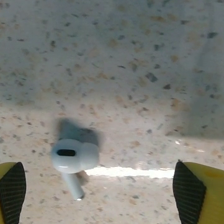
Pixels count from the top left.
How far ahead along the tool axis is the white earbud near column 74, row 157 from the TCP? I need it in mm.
Approximately 13 millimetres.

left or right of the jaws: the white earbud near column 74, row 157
Left.

